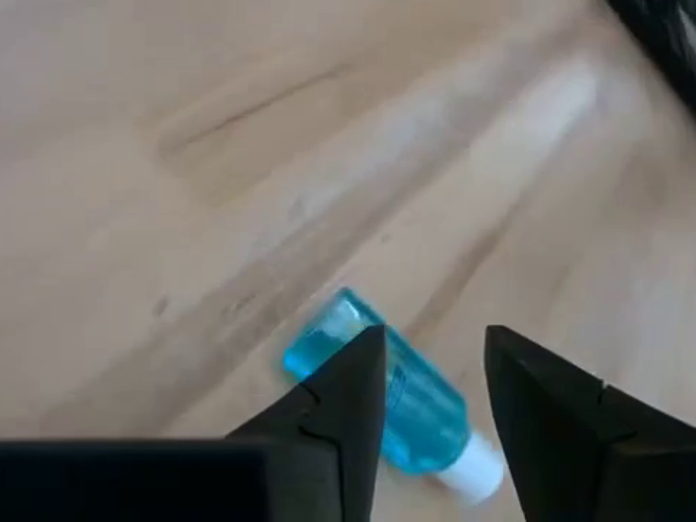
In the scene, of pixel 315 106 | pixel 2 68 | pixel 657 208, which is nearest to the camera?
pixel 2 68

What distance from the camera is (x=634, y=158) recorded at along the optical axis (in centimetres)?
37.0

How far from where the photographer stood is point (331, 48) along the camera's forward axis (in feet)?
0.729

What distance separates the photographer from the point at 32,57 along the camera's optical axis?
6.02 inches

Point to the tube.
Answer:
(390, 395)

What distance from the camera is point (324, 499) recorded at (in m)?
0.050

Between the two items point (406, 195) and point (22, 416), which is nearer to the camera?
point (22, 416)

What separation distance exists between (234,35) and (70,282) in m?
0.118

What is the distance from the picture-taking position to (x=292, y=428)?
6.1 centimetres

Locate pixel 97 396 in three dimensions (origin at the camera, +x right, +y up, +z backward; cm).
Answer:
(-6.8, -3.7, -13.4)

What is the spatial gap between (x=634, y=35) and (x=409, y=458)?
1.569 ft

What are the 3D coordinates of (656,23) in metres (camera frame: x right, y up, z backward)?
(0.296, 0.228, -0.421)

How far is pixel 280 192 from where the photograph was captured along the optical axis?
18.4 centimetres

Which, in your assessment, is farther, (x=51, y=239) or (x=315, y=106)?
(x=315, y=106)

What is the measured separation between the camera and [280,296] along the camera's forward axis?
171 millimetres

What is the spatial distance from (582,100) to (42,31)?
34.4 centimetres

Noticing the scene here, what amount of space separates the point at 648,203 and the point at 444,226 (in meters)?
0.242

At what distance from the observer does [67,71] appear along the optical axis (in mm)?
157
